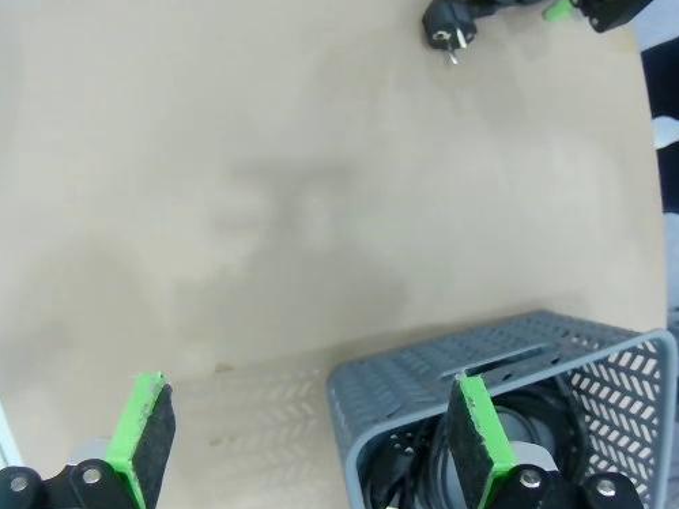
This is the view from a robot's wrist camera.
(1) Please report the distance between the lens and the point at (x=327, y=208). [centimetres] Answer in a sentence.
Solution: Judging by eye, the point at (x=327, y=208) is 34.1 centimetres from the camera.
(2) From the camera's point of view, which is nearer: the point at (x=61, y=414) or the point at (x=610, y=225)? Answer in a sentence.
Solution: Out of the point at (x=61, y=414) and the point at (x=610, y=225), closest to the camera is the point at (x=61, y=414).
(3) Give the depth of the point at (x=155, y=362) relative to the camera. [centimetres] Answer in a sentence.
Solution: Seen from the camera, the point at (x=155, y=362) lies at a depth of 33.1 centimetres.
